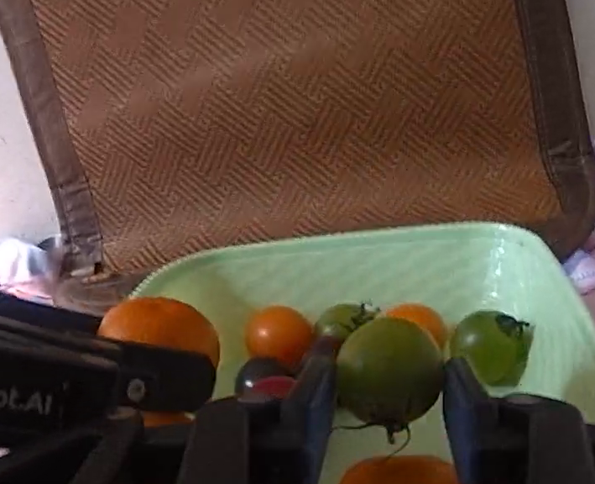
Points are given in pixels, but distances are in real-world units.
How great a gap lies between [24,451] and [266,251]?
212mm

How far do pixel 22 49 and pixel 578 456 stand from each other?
0.454m

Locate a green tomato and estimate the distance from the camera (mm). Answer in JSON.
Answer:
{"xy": [391, 378], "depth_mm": 130}

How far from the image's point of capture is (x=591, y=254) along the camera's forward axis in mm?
344

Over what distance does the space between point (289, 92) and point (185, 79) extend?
2.82 inches

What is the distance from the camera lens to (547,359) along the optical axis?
20.4cm

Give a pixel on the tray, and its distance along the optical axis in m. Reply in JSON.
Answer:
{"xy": [507, 257], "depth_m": 0.253}

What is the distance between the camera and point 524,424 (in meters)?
0.091

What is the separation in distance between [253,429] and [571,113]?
351mm

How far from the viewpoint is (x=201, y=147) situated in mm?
423

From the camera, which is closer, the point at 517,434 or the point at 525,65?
the point at 517,434

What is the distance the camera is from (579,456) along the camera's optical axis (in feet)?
0.242

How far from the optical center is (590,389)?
15.9 cm

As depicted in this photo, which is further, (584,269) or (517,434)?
(584,269)

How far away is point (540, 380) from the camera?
0.675 ft

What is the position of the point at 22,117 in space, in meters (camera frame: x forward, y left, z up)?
(0.450, 0.217, 0.094)

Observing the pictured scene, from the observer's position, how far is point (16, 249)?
45.7 centimetres

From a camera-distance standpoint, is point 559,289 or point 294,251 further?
point 294,251

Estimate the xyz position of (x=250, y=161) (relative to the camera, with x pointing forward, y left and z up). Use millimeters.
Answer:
(422, 32, 54)
